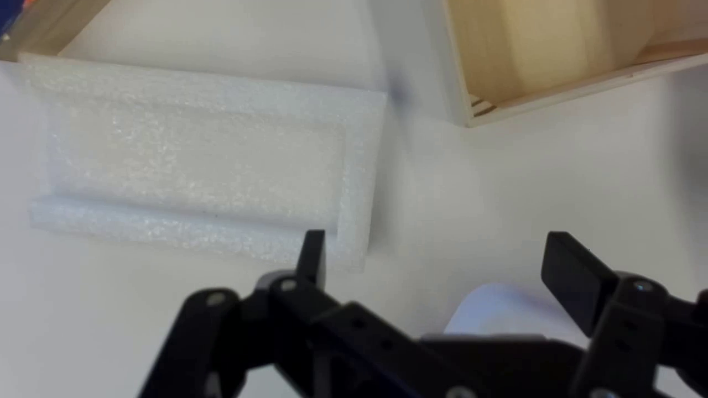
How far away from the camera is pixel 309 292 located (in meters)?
0.113

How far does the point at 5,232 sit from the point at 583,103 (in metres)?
0.418

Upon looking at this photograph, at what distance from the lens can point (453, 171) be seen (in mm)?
269

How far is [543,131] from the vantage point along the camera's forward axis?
260 mm

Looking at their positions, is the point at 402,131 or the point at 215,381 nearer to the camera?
the point at 215,381

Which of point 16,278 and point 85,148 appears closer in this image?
point 85,148

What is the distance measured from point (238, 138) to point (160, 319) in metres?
0.156

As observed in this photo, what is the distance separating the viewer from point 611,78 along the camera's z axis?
0.206 meters

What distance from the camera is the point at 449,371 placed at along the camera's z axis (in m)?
0.075

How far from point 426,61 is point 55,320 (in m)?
0.339

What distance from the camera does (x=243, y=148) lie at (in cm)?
26.6

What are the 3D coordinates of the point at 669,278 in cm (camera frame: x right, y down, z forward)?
(20.9, 5.2, 27.2)

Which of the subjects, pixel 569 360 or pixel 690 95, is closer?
pixel 569 360

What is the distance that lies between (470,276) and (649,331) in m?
0.195

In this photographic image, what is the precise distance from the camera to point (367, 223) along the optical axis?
0.832ft

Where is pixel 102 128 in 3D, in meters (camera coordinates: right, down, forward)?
(-0.170, -0.048, 0.272)

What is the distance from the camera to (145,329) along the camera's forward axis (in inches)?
12.29

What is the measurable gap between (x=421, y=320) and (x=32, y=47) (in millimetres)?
311

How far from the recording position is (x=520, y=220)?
0.894 ft

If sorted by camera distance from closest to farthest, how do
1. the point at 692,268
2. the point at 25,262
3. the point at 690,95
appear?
1. the point at 690,95
2. the point at 692,268
3. the point at 25,262

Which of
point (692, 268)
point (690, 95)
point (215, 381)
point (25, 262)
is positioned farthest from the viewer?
point (25, 262)

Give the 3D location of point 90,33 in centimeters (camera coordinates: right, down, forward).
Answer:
(-17.7, -11.2, 27.0)

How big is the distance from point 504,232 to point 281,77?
0.181 metres
